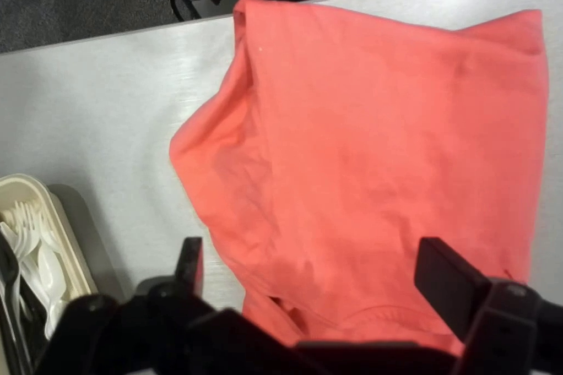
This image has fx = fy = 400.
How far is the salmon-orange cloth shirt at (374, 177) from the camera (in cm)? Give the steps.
Real size ≈ 25.7 cm
Endpoints: (175, 170), (540, 183)
Apparent size = sqrt((540 - 175)^2 + (183 - 170)^2) = 365 px
Distance from the camera = focal length * real size / apparent size = 400 * 25.7 / 365 = 28.2 cm
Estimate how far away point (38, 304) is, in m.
0.393
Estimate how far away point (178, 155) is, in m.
0.328
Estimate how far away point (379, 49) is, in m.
0.260
